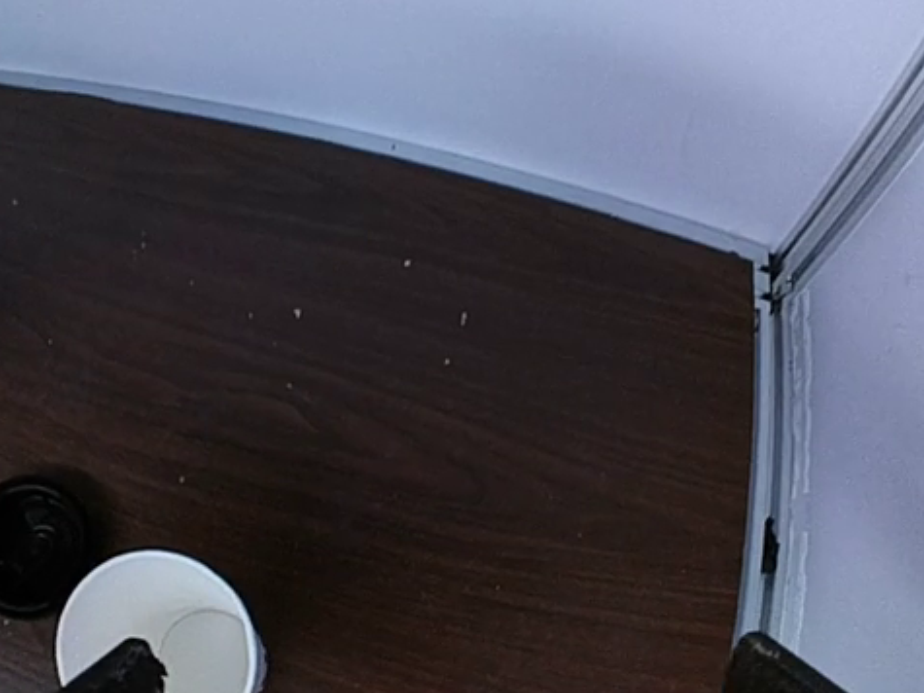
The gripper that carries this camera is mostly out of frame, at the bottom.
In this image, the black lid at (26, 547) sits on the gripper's left.
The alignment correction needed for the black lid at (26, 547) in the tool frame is 25 centimeters to the left and 17 centimeters down.
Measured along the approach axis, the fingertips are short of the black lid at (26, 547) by 19 centimeters.
